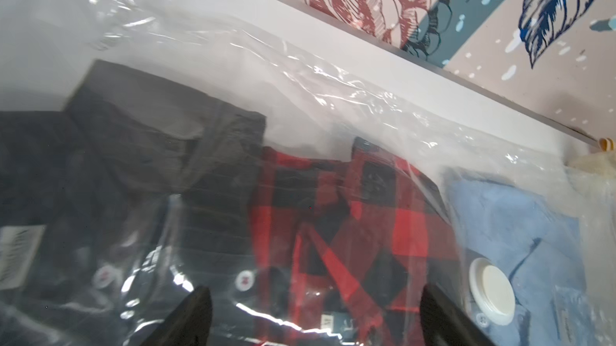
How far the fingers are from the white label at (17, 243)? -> ~172 millimeters.
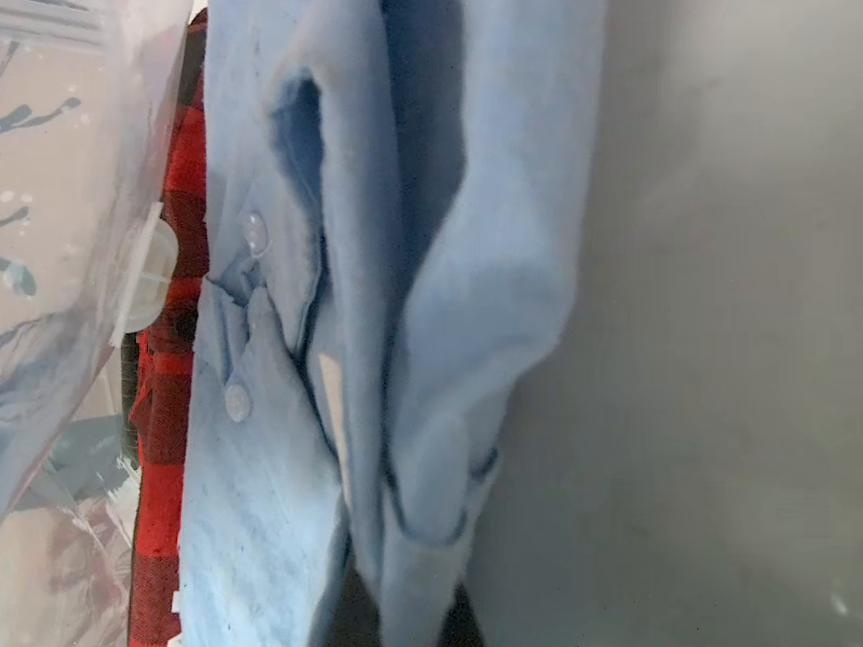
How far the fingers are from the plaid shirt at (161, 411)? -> ~178 millimeters.
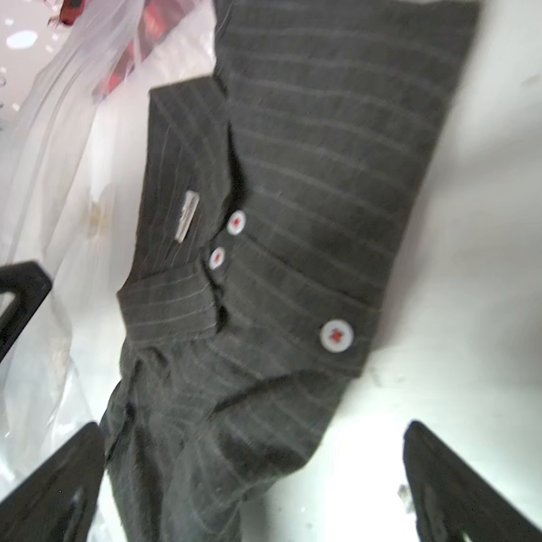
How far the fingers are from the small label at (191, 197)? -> ~157 millimeters.
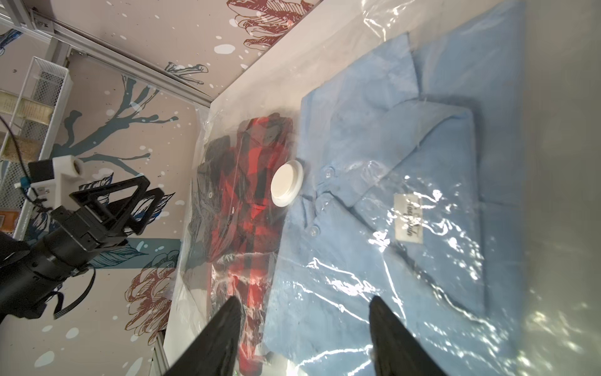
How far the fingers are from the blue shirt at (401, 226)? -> ~107 millimeters.
